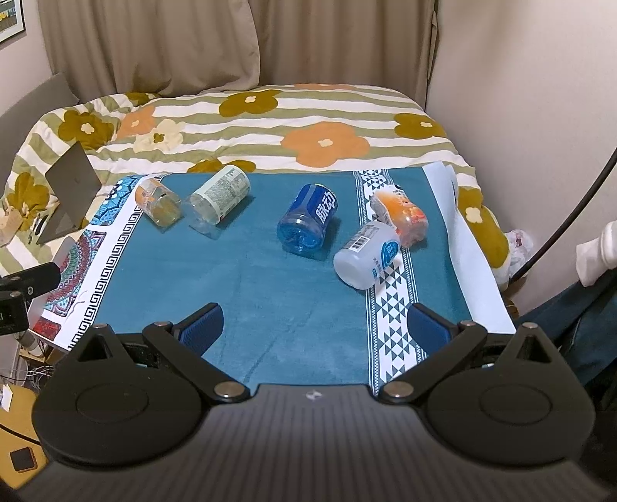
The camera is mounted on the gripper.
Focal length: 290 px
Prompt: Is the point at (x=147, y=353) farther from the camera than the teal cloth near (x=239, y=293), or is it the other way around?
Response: teal cloth near (x=239, y=293)

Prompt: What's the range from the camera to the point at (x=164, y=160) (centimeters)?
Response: 89.4

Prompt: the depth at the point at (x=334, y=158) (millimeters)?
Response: 862

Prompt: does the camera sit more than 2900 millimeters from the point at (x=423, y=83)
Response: Nope.

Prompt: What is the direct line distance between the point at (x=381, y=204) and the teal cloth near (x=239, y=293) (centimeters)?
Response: 23.1

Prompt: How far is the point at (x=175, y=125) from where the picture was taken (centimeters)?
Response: 102.3

